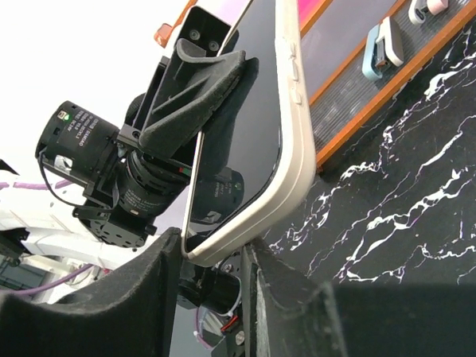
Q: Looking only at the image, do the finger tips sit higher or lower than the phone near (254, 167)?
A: In the image, the finger tips appear lower than the phone near (254, 167).
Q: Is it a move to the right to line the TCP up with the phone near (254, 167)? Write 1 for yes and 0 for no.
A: 1
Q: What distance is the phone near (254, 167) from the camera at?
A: That's 115 mm.
